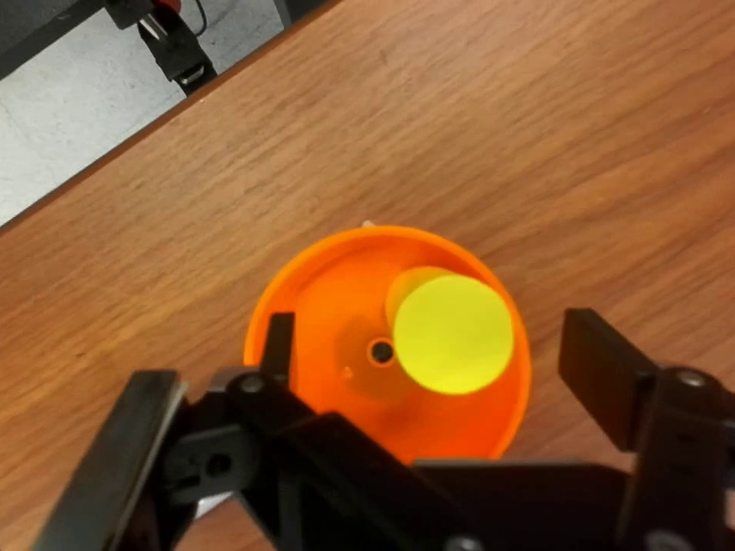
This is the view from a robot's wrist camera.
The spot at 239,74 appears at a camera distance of 19.9 cm.
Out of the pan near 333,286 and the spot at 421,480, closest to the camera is the spot at 421,480.
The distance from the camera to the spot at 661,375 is 12.6 cm.
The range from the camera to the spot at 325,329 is 18.8 cm.
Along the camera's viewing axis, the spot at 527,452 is 21.0 cm out.
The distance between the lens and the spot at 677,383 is 12.1 cm.
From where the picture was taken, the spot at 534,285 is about 20.5 cm away.
